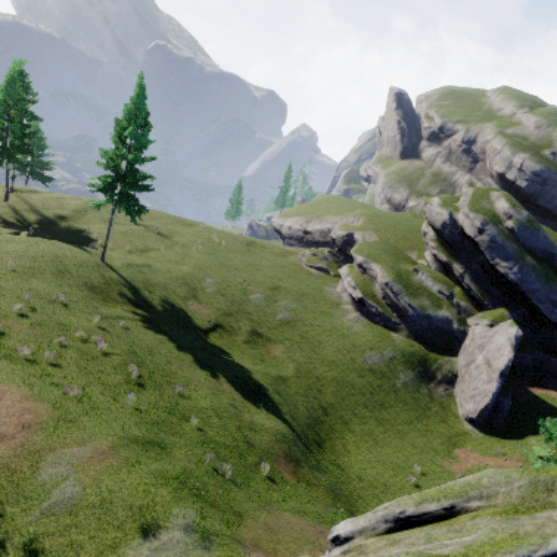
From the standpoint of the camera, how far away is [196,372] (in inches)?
1271

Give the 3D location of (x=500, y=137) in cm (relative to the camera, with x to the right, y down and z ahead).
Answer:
(3289, -2067, 6663)

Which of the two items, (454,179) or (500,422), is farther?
(454,179)

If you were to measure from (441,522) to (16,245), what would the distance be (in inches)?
1478

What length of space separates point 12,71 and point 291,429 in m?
41.9

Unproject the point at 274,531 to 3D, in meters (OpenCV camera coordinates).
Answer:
(-0.05, 10.31, 19.16)

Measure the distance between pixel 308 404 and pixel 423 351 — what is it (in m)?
14.6

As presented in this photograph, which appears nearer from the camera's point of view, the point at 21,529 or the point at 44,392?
the point at 21,529

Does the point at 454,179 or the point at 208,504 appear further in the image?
the point at 454,179

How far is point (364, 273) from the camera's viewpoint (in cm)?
4947

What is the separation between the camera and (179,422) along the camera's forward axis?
25343 millimetres

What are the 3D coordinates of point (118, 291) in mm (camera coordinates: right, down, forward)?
(-12268, 1042, 38540)

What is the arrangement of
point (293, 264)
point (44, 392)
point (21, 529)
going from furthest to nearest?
point (293, 264), point (44, 392), point (21, 529)

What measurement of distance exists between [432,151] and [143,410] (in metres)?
66.8

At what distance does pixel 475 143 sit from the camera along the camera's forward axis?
2766 inches

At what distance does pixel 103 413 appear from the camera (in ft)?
71.8

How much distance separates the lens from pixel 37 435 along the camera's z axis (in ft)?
60.6

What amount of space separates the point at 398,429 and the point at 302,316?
14407 millimetres

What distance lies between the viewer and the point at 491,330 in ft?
135

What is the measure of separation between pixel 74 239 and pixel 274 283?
64.8 feet

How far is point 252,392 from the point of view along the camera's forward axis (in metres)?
32.8

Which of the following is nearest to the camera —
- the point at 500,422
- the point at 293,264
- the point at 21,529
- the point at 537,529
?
the point at 537,529

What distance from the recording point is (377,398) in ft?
126
